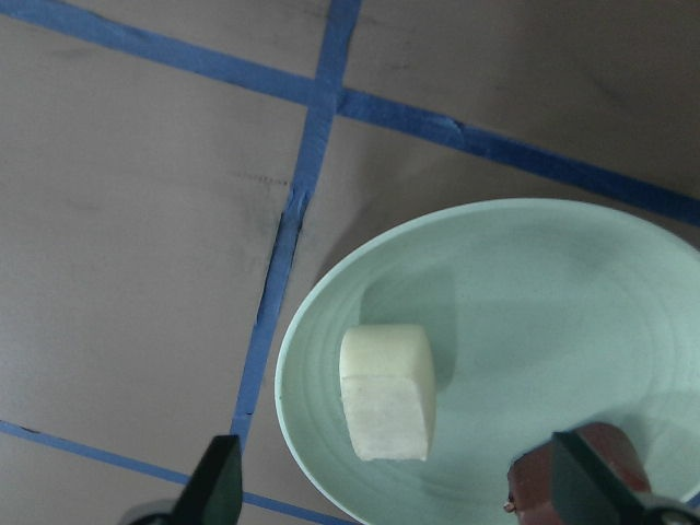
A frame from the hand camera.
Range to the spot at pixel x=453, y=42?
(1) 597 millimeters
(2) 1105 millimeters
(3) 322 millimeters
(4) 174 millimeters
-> 4
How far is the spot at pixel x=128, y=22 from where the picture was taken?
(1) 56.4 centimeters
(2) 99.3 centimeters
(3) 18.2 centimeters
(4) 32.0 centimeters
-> 3
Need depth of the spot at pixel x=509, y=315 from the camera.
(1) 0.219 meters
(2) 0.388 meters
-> 1
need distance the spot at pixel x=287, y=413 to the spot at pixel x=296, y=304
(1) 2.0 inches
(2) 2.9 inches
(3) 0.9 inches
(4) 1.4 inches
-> 1
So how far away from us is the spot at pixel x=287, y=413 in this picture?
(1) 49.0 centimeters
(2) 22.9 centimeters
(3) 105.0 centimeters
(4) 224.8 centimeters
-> 2
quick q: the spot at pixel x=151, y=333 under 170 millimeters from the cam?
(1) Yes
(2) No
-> 2
